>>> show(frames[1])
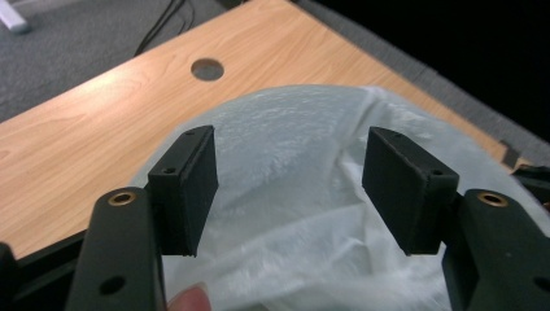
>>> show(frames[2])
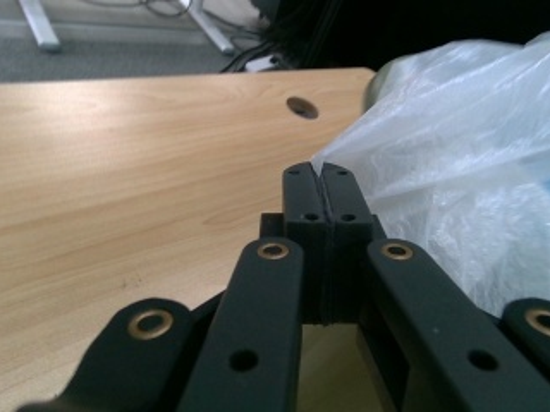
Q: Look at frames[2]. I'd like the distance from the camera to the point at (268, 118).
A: 467 mm.
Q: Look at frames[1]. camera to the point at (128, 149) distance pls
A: 338 mm.
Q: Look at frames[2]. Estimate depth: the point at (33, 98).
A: 355 mm.
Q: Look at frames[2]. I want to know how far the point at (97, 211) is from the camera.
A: 299 mm.
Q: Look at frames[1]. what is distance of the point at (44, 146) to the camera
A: 322 mm.
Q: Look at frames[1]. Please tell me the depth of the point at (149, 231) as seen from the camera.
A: 63 mm.
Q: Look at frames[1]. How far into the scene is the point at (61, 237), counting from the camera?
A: 279 mm.
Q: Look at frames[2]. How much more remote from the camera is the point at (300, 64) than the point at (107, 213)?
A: 1446 mm.
